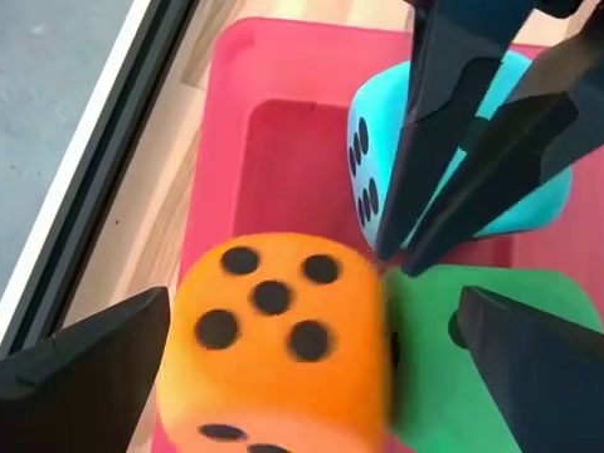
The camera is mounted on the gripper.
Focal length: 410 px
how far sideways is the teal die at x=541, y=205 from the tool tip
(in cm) 9.5cm to the right
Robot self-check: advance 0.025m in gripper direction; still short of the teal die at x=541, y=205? yep
